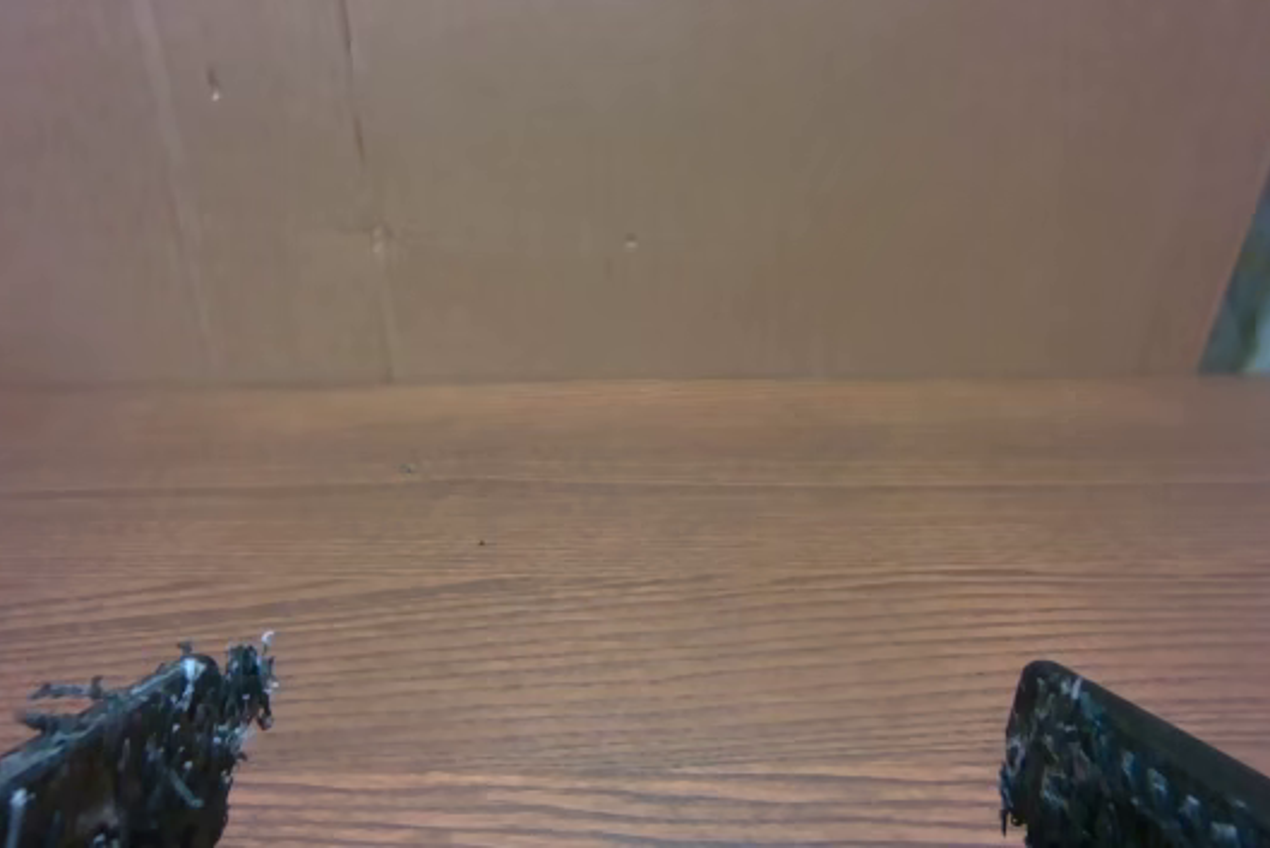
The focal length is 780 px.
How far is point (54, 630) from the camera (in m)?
0.373
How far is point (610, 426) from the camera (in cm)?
56.5
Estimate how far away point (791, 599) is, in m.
0.392
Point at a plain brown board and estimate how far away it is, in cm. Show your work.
Position in the image: (767, 178)
Edges: (373, 181), (1261, 181)
Size in pixels = 1261 - 373 = 888 px
Real size ~ 66.6 cm
Depth = focal length * real size / size in pixels = 780 * 66.6 / 888 = 58.5 cm
